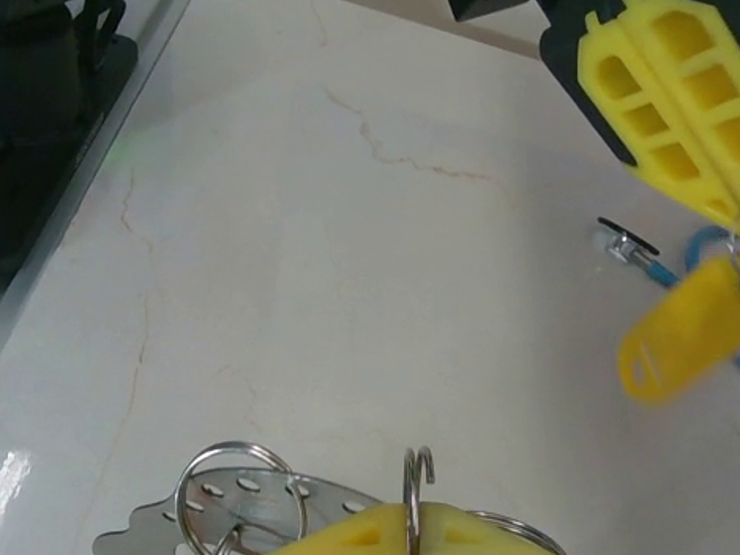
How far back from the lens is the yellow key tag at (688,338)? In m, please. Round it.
Roughly 0.14 m from the viewpoint.

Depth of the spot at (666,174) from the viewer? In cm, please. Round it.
It's 14 cm away.

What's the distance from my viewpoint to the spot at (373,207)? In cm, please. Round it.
I'd say 38 cm.

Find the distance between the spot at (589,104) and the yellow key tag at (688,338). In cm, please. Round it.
I'd say 6 cm.

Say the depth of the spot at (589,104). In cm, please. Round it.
14 cm from the camera.

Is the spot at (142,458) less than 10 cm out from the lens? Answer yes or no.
no

